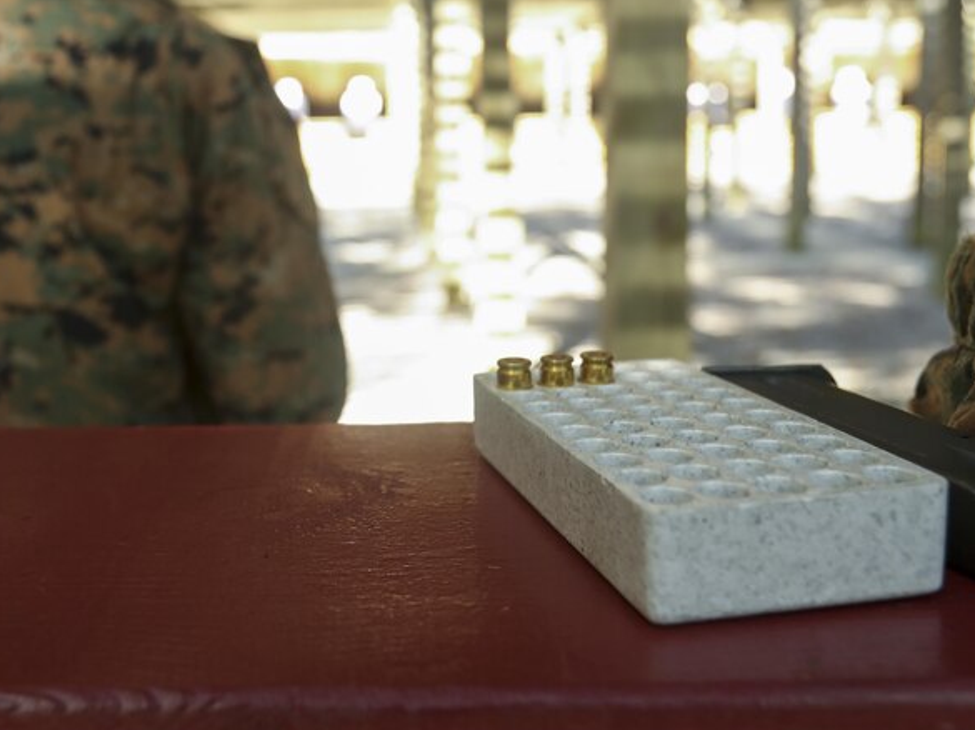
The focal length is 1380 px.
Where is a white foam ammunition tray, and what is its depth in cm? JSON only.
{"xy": [712, 492], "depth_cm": 31.1}
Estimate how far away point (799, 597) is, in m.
0.309
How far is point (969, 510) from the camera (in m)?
0.323
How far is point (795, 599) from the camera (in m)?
0.309
